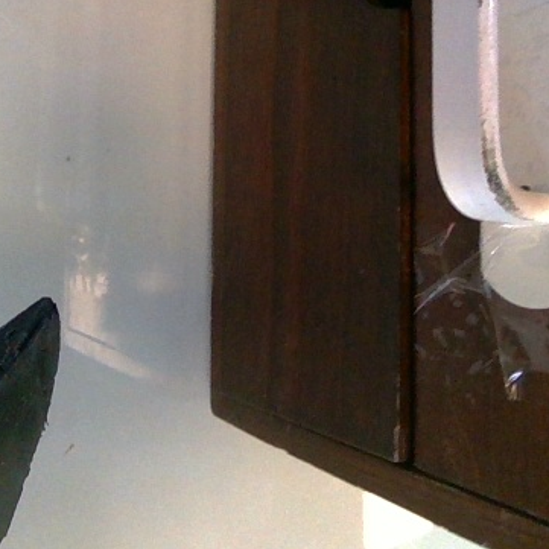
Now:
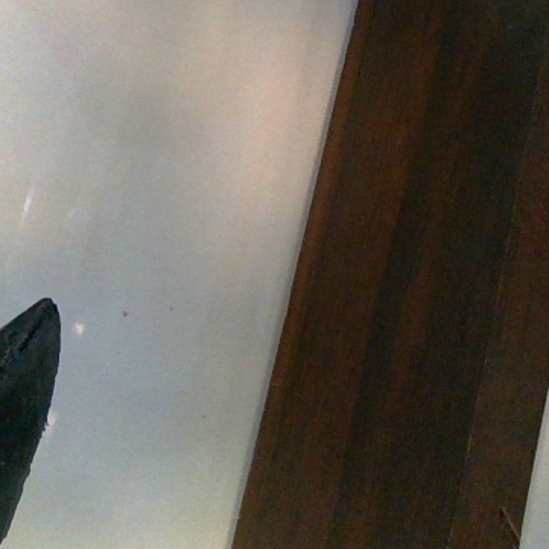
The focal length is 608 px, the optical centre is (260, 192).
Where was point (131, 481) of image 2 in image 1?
[95, 303]
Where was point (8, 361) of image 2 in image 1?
on the gripper
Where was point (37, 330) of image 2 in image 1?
on the gripper
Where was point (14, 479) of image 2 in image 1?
on the gripper
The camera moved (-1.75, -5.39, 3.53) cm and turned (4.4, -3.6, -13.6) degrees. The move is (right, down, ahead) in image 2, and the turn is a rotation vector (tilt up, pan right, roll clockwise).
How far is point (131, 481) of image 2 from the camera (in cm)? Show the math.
Same point in image 1: (95, 303)
Lens distortion: small
Without the rotation = (95, 303) rotated by (-4.4, 3.6, 13.6) degrees = (106, 312)
Parallax in y = 312 - 481 = -169 px
Pixels from centre = 312 - 192 = 120 px
Depth = (focal length · move down - pixels from centre · move ahead) / parallax = (608 · (-5.39) - 120 · 3.53) / (-169) = (-3277.12 - 423.6) / (-169) = -3700.72 / (-169) = 21.9 cm
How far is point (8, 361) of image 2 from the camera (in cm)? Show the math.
Same point in image 1: it moves with the camera, so can't triangulate
Depth by eye ≈ 8.4 cm
